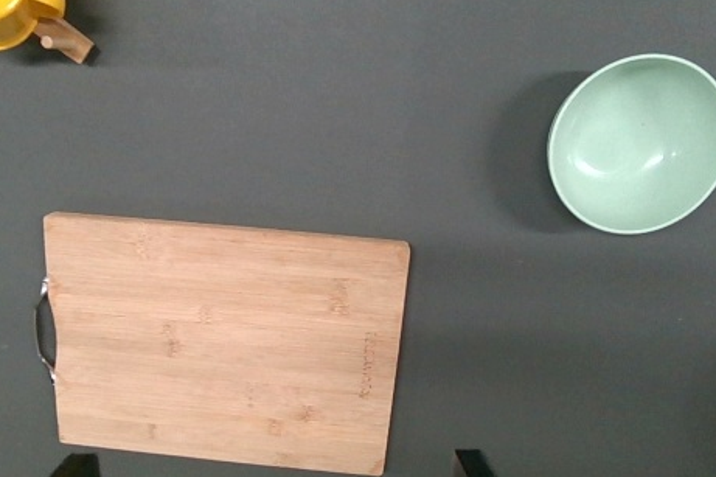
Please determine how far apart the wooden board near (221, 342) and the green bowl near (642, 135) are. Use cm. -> 40.3 cm
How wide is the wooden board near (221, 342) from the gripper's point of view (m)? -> 0.324 m
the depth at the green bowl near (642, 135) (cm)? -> 48.6 cm
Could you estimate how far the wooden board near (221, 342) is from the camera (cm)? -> 56.4 cm
